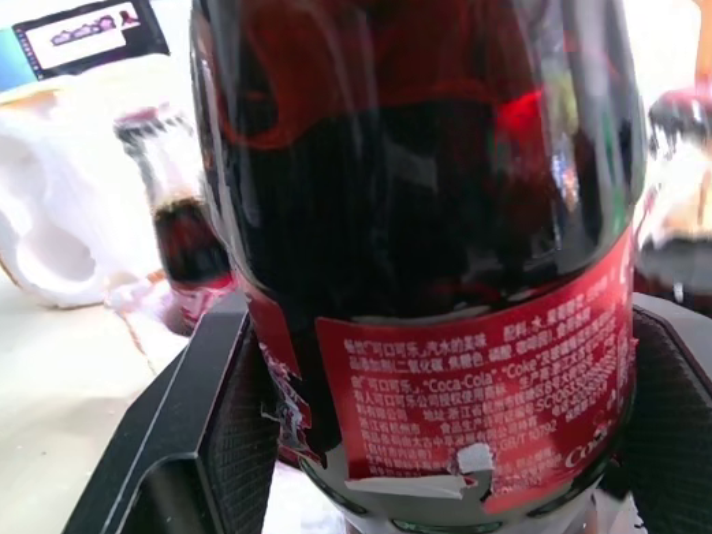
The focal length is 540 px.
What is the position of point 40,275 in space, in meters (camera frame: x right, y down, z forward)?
(-0.260, 0.007, 0.442)

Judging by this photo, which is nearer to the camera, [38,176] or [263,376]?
[263,376]

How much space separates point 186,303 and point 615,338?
0.699 feet

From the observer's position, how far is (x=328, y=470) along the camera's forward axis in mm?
66

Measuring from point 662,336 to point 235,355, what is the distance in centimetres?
5.5

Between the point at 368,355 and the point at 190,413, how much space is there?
0.022 m

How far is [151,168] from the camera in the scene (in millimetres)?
225

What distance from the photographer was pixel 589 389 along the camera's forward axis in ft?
0.199

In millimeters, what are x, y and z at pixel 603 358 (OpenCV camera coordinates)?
(28, 10, 60)

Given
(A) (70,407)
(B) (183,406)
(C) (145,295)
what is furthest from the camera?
(A) (70,407)

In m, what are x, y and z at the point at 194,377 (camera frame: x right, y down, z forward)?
(-0.020, 0.013, 0.065)

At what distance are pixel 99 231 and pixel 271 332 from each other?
16.43 inches

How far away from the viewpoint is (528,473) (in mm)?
61

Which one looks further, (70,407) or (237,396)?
(70,407)

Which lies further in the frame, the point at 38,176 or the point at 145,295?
the point at 38,176

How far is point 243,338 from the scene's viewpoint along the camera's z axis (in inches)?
2.82

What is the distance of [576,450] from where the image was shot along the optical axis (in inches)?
2.48

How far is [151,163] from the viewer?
0.735 ft

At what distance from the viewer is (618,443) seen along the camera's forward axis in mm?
69

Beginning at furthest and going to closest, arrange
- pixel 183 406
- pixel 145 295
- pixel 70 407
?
pixel 70 407 > pixel 145 295 > pixel 183 406

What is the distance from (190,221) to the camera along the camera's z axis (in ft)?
0.769

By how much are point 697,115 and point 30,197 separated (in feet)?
1.437
